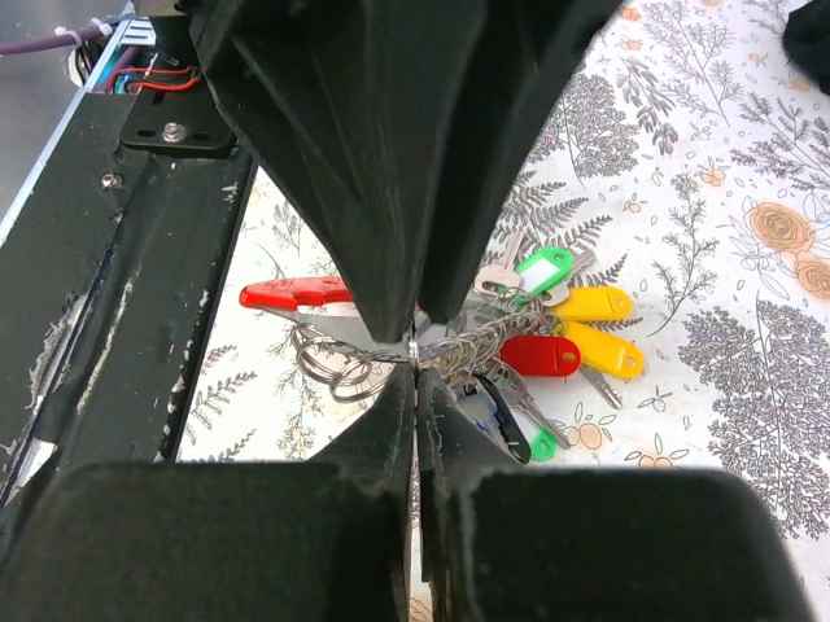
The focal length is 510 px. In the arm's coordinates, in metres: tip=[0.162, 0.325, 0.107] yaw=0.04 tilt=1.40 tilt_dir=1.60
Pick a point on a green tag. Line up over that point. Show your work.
Green tag: pixel (546, 268)
Spot straight below the gripper: (410, 466)
Offset right in the image ≈ 0.075 m
Offset up in the image ≈ 0.110 m
Image right, in the arm's axes = (cos(yaw), sin(yaw)) = (cos(0.04), sin(0.04)) = (0.999, 0.040)
Image up, in the arm's axes = (-sin(yaw), cos(yaw)) = (-0.040, 0.999)
Move = offset right × image right + offset up × image up = 0.075 × (0.999, 0.040) + 0.110 × (-0.040, 0.999) = (0.071, 0.113) m
Goal = tip + move = (0.162, 0.325) + (0.071, 0.113) = (0.233, 0.438) m
Length of the move = √(0.071² + 0.113²) = 0.133 m
Lined up before moving (within 0.02 m)? 0.133 ≥ 0.02, so no
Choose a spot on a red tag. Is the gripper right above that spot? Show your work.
Red tag: pixel (534, 355)
Spot straight below the gripper: (410, 466)
Offset right in the image ≈ 0.062 m
Offset up in the image ≈ 0.055 m
Image right, in the arm's axes = (cos(yaw), sin(yaw)) = (cos(0.04), sin(0.04)) = (0.999, 0.040)
Image up, in the arm's axes = (-sin(yaw), cos(yaw)) = (-0.040, 0.999)
Move = offset right × image right + offset up × image up = 0.062 × (0.999, 0.040) + 0.055 × (-0.040, 0.999) = (0.060, 0.057) m
Goal = tip + move = (0.162, 0.325) + (0.060, 0.057) = (0.222, 0.382) m
Length of the move = √(0.060² + 0.057²) = 0.083 m
Lined up (within 0.02 m)? 0.083 ≥ 0.02, so no
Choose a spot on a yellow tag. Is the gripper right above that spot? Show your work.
Yellow tag: pixel (606, 353)
Spot straight below the gripper: (410, 466)
Offset right in the image ≈ 0.101 m
Offset up in the image ≈ 0.058 m
Image right, in the arm's axes = (cos(yaw), sin(yaw)) = (cos(0.04), sin(0.04)) = (0.999, 0.040)
Image up, in the arm's axes = (-sin(yaw), cos(yaw)) = (-0.040, 0.999)
Move = offset right × image right + offset up × image up = 0.101 × (0.999, 0.040) + 0.058 × (-0.040, 0.999) = (0.099, 0.062) m
Goal = tip + move = (0.162, 0.325) + (0.099, 0.062) = (0.261, 0.387) m
Length of the move = √(0.099² + 0.062²) = 0.117 m
Lined up (within 0.02 m)? 0.117 ≥ 0.02, so no
